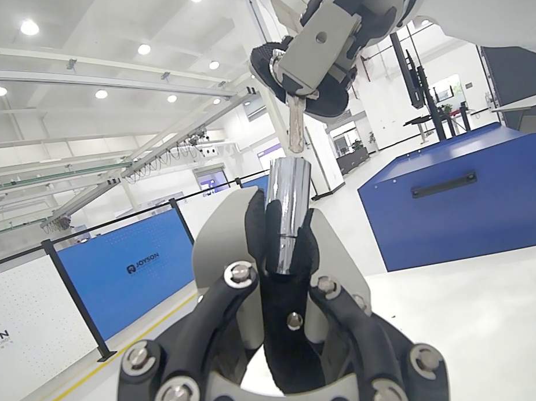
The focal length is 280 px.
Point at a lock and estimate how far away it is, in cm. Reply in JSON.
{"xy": [290, 181], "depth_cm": 12.5}
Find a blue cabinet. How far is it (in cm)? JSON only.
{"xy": [462, 206], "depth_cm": 63.6}
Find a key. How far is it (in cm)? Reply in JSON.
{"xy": [296, 128], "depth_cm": 14.6}
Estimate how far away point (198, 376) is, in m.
0.065
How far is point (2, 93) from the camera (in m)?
3.796
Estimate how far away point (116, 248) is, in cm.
336.4
